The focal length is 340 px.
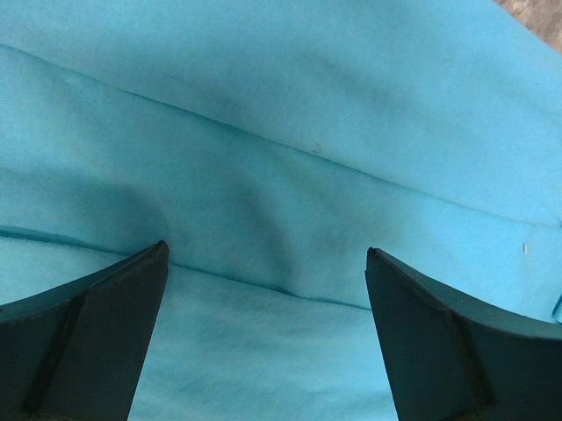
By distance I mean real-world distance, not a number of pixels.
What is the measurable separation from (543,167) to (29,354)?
25.9 cm

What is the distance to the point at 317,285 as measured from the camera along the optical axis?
18.6 cm

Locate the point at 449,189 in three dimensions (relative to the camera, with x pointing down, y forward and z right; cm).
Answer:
(-1.3, 19.0, 9.4)

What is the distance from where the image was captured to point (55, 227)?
13.5cm

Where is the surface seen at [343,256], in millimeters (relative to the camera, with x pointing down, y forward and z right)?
(23, 184, 34)

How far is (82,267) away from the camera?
144mm

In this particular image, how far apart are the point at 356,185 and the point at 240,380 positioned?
127 millimetres

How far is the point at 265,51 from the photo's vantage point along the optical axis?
13.6 cm

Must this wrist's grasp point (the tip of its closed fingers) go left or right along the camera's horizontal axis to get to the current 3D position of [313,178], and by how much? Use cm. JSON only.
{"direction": "right", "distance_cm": 2.2}

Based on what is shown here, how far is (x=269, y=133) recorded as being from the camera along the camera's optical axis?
14.8 cm

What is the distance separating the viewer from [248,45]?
0.133 m

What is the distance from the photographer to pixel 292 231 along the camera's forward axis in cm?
16.9

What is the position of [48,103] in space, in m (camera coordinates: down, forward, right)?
(-0.039, 0.120, -0.082)

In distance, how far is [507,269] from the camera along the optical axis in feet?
0.749

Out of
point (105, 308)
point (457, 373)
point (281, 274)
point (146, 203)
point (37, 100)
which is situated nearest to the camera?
point (457, 373)

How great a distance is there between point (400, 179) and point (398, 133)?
2.4 cm

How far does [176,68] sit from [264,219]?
0.242 ft

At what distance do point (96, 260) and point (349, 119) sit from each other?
12.7cm

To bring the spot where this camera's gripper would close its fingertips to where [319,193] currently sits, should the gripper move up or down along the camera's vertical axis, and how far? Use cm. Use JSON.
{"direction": "up", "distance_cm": 2.7}

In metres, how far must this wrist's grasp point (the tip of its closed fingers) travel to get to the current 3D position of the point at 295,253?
0.029

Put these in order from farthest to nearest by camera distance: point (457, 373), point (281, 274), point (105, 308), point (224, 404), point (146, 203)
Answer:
point (224, 404), point (281, 274), point (146, 203), point (105, 308), point (457, 373)

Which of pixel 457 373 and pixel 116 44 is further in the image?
pixel 116 44

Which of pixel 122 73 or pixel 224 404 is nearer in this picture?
pixel 122 73

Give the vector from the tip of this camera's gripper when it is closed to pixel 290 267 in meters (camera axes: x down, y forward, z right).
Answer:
(0.011, 0.027, 0.011)

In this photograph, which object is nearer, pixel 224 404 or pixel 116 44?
pixel 116 44

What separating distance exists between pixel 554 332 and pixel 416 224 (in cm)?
13.5

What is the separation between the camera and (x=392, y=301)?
0.378 feet
